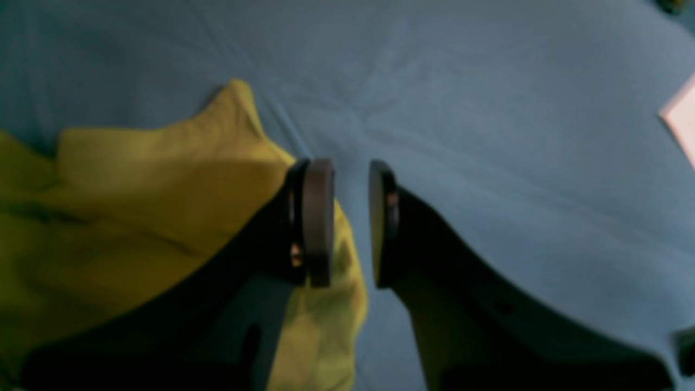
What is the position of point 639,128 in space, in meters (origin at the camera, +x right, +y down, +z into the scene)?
(0.190, -0.044, 0.191)

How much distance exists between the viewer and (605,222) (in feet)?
0.601

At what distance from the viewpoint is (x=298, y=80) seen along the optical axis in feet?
0.675

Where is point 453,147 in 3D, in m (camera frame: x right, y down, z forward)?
(0.069, -0.031, 0.194)

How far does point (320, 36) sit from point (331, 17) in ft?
0.055

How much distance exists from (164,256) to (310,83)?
0.146 metres

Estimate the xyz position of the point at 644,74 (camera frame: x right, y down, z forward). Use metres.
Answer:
(0.199, -0.082, 0.197)

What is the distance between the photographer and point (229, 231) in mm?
184

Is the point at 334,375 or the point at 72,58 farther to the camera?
the point at 72,58

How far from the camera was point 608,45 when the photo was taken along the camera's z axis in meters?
0.201

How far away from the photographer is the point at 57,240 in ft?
0.606

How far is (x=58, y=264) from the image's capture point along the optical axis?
0.596 ft

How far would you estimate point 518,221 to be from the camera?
18.6cm

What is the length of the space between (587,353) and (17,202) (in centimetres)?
28.3

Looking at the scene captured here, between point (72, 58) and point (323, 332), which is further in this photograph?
point (72, 58)

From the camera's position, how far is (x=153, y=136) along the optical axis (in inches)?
7.71

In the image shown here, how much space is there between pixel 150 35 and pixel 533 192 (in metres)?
0.288

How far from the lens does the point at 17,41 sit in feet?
0.714

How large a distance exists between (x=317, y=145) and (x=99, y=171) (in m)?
0.139

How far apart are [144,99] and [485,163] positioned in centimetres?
23.7

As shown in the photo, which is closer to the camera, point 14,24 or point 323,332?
point 323,332
